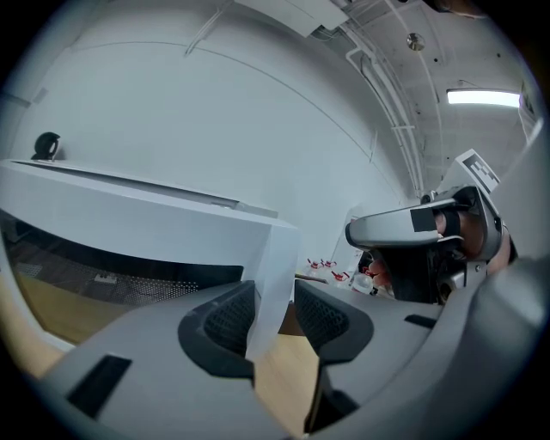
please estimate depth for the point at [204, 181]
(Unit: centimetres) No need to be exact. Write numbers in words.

ninety centimetres

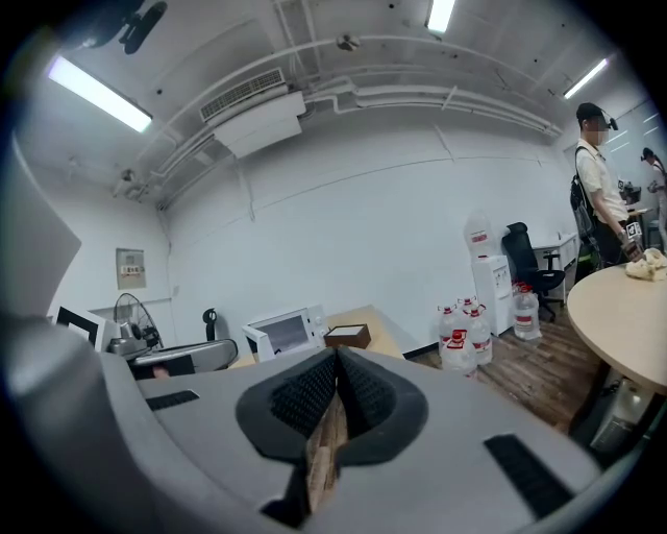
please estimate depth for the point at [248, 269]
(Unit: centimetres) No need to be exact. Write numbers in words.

one hundred eighty-four centimetres

